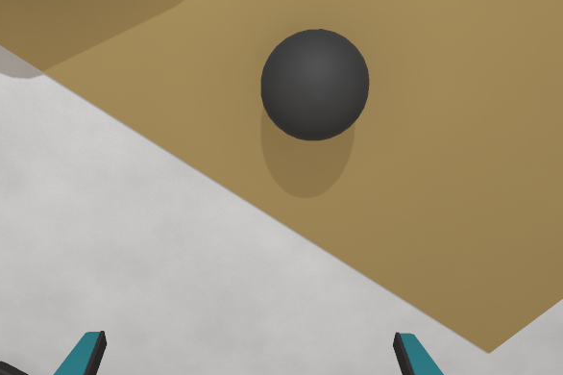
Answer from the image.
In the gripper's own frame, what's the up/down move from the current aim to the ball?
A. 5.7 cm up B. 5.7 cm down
A. 5.7 cm up
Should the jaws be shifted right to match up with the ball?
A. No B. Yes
B. Yes
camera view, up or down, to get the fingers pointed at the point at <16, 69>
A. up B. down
A. up
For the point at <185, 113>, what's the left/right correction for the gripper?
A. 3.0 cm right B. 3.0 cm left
B. 3.0 cm left
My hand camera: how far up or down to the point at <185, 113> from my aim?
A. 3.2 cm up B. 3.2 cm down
A. 3.2 cm up
